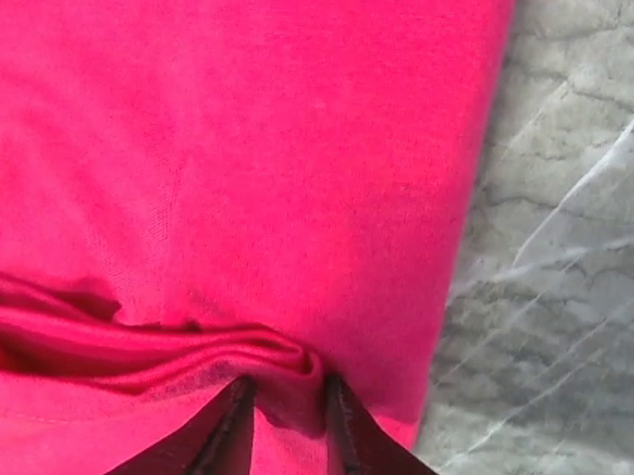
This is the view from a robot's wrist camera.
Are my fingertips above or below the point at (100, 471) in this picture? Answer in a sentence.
The fingertips appear above the point at (100, 471) in the picture.
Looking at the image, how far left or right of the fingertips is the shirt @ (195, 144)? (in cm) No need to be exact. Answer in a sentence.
Seen from the wrist camera, the shirt @ (195, 144) is offset from the fingertips by 2 centimetres to the left.
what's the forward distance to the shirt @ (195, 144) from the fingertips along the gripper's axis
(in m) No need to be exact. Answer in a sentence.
The gripper's remaining advance to be level with the shirt @ (195, 144) is 0.03 metres.
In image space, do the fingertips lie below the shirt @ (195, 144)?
Yes.
